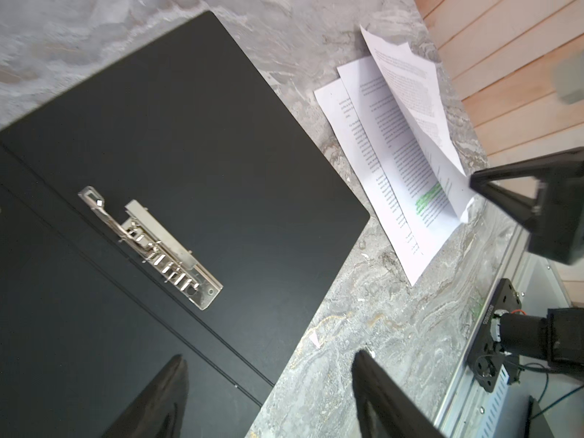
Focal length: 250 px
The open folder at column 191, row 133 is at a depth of 240 mm.
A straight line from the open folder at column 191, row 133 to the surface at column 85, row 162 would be 94 mm long.
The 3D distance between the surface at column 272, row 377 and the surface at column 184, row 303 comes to 114 mm.
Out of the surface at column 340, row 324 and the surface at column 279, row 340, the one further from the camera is the surface at column 340, row 324.
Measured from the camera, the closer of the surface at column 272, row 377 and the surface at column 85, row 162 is the surface at column 85, row 162.
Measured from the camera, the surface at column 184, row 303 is 212 mm away.
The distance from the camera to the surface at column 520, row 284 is 554 mm.
